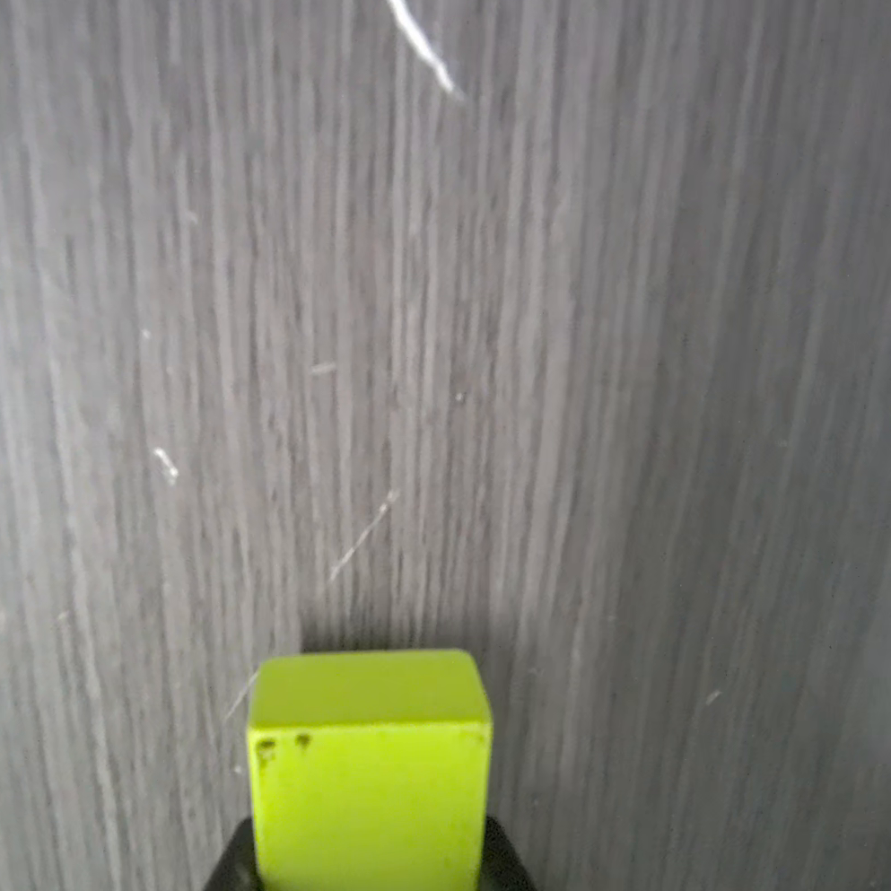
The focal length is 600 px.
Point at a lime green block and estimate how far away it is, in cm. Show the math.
Location: (369, 728)
Opposite edges: (256, 843), (481, 843)
Size in pixels = 481 - 256 = 225 px
Physical size ≈ 2.8 cm
Depth = focal length × physical size / size in pixels = 600 × 2.8 / 225 = 7.5 cm
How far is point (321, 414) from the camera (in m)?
0.082
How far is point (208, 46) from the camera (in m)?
0.070
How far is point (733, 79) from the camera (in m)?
0.079
